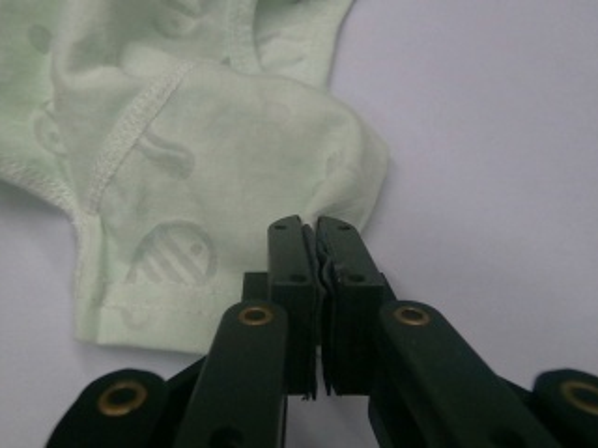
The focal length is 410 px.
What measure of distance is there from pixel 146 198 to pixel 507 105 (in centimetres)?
12.4

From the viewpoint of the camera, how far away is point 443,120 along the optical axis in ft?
0.464

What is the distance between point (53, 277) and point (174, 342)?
35 millimetres

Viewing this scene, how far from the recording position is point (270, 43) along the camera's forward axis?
157mm

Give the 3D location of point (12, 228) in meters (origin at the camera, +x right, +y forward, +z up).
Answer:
(-0.078, 0.106, -0.001)

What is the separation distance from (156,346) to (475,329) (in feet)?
0.260

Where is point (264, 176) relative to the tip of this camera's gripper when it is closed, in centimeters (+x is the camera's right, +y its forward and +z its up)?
(-1.2, 0.3, 2.0)

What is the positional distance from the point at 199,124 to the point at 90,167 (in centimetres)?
3.4

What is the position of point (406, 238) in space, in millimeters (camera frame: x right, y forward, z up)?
(31, 120, -4)

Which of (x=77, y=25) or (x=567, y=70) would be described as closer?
(x=77, y=25)

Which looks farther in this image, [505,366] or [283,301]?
[505,366]

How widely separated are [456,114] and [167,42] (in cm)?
10.9

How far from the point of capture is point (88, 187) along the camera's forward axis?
11.2 centimetres

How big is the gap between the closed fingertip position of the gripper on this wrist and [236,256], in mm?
19

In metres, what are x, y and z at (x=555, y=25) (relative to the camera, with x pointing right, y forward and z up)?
(0.101, 0.166, 0.079)

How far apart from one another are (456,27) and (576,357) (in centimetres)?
12.5

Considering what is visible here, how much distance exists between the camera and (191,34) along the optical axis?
153 mm

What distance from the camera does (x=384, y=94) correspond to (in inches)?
5.75

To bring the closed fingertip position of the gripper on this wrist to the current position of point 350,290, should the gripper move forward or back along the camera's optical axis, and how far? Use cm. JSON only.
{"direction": "back", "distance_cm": 3.7}

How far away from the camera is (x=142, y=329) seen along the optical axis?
9.2cm

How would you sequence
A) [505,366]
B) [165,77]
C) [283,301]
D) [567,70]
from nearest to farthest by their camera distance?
[283,301] → [505,366] → [165,77] → [567,70]

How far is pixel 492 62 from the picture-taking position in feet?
0.509

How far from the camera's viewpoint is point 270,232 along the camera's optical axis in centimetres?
9.7

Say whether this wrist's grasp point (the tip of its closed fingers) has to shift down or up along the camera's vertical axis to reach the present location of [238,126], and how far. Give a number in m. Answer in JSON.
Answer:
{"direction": "up", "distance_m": 0.036}

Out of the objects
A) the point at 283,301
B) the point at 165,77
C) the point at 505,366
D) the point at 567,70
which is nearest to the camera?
the point at 283,301

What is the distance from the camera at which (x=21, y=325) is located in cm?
10.8

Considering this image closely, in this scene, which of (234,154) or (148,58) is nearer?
(234,154)
